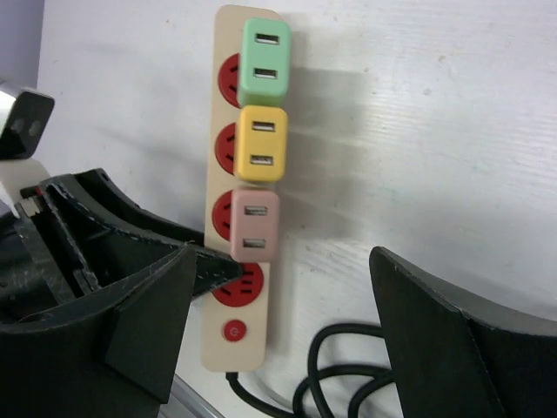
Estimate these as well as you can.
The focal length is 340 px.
how big is the yellow plug lengthwise
[A] 1.5 inches [B] 3.3 inches
[A]
Does a 0.56 inches opening suffice to grasp the yellow plug across its width?
[A] No [B] Yes
[A]
What's the distance from my viewpoint to the beige power strip at (223, 354)?
[A] 9.4 inches [B] 4.7 inches [C] 18.8 inches [D] 2.4 inches
[A]
